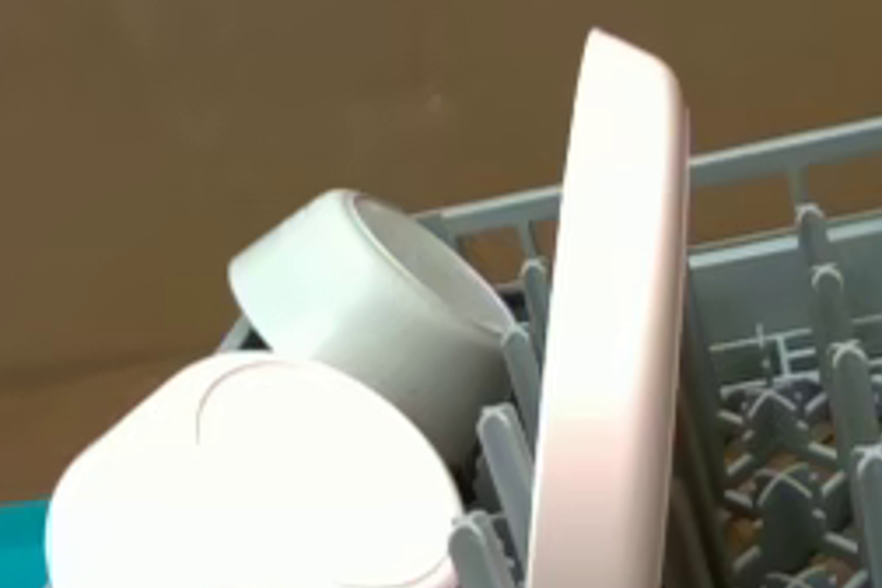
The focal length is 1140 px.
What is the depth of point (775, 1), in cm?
57.7
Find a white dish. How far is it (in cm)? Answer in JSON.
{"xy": [624, 204], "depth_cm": 20.5}
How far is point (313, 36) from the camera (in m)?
0.607
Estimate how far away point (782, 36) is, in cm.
58.5
